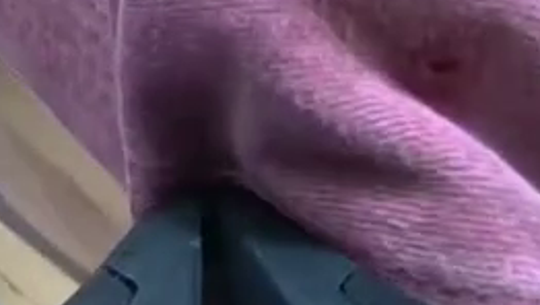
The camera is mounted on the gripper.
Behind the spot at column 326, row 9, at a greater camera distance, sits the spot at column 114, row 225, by 4.5 inches.
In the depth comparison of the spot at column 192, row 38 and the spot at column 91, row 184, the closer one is the spot at column 192, row 38.
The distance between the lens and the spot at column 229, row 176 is 3.8 inches.
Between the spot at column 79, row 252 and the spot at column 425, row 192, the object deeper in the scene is the spot at column 79, row 252.
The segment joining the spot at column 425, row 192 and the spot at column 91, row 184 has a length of 4.9 inches.
